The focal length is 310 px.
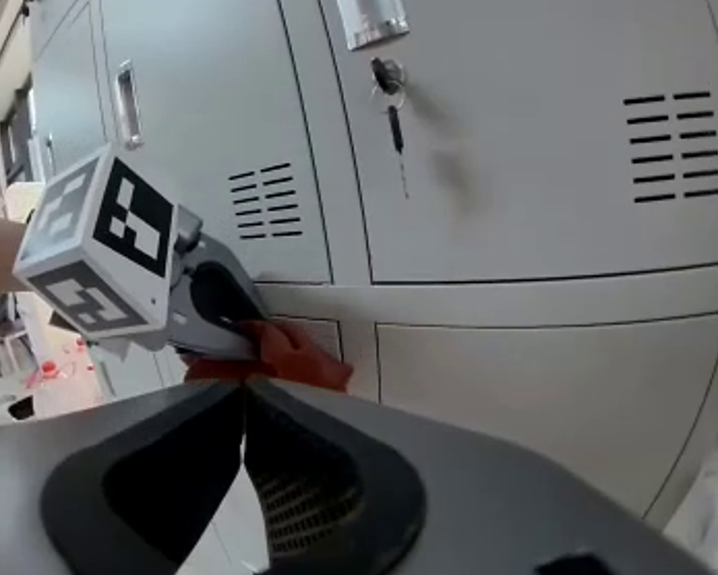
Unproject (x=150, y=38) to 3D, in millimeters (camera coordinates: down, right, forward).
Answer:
(-262, -203, 210)

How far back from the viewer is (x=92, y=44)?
0.23m

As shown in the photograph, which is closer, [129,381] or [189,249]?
[189,249]

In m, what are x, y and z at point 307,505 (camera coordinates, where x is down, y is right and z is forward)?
(0.061, -0.010, 0.082)

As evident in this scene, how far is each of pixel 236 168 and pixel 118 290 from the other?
0.17 meters

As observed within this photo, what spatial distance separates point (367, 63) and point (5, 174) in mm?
4169

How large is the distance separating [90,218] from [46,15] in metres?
0.63

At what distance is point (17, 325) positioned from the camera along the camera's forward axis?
5.102 feet

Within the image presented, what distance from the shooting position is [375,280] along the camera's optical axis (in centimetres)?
24.1

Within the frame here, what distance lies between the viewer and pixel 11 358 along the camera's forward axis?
1428 mm

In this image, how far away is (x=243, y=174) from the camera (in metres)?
0.24

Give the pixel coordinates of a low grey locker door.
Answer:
[536,396]

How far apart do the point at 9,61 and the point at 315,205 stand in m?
3.23

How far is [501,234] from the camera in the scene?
0.20 meters

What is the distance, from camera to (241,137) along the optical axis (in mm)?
228

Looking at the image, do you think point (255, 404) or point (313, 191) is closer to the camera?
point (255, 404)

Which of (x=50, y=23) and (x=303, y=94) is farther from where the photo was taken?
(x=50, y=23)

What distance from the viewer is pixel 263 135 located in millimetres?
223
